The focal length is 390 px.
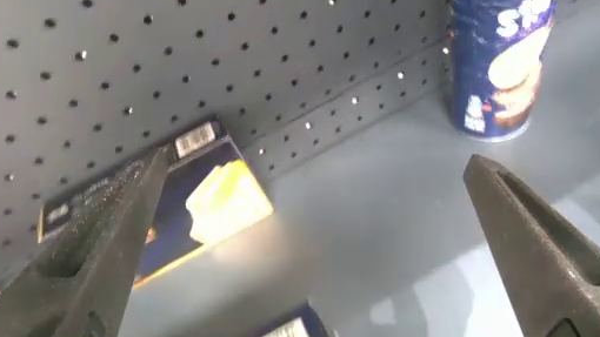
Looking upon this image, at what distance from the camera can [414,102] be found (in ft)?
1.316

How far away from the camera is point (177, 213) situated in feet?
1.035

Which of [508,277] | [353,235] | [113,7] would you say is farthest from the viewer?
[353,235]

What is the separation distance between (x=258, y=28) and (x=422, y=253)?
0.209 metres

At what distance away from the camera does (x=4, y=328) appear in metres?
0.062

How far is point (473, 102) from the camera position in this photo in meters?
0.325

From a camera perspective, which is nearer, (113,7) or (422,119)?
(113,7)

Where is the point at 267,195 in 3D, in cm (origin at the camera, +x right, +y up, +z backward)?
(-3.1, -2.7, -37.8)

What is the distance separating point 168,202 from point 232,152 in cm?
6.6

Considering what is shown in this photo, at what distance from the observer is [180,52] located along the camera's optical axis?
0.904 feet

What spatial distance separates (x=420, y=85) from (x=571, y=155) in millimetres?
140

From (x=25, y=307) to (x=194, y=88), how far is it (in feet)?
0.814

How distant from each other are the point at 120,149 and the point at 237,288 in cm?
14.8

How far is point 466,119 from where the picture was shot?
0.345 m

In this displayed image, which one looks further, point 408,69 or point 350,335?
point 408,69

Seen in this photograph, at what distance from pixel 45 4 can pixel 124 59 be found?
5.3cm

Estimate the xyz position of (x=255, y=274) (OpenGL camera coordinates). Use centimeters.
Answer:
(-3.7, -9.0, -32.9)

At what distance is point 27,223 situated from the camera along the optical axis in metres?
0.305

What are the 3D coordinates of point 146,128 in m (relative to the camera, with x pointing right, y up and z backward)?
(-0.119, 0.031, -0.302)

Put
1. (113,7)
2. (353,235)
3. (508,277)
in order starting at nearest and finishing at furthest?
(508,277), (113,7), (353,235)

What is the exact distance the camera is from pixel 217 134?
0.294 meters

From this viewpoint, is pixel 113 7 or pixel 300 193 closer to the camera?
pixel 113 7

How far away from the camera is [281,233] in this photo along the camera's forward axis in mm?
348
